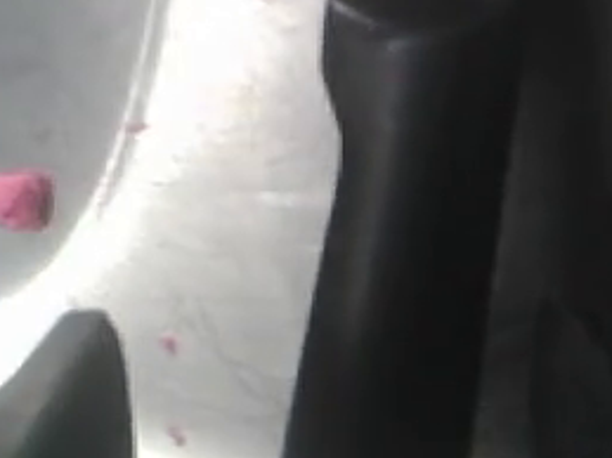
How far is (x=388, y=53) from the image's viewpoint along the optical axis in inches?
3.90

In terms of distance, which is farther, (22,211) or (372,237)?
(22,211)

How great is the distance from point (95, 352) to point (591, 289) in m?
0.050

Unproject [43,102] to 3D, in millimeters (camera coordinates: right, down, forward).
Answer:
(-35, -17, 155)

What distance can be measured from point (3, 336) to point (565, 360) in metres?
0.086

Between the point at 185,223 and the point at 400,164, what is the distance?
0.166ft

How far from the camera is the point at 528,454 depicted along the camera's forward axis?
0.338 feet

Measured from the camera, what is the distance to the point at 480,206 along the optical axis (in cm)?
10.2

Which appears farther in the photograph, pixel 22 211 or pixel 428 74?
pixel 22 211

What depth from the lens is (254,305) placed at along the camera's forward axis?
5.54 inches

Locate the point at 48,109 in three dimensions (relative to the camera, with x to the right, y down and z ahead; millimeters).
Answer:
(-34, -16, 155)

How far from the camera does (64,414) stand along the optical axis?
0.102 metres

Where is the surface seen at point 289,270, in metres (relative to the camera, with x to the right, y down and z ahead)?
(-0.002, 0.005, 0.138)

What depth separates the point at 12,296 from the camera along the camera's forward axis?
0.533ft

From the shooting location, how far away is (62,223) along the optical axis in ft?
0.512

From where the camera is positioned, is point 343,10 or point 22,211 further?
point 22,211

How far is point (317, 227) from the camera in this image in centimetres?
13.6

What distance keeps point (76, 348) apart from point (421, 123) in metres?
0.042

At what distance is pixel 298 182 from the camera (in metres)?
0.136

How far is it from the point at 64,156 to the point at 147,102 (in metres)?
0.016
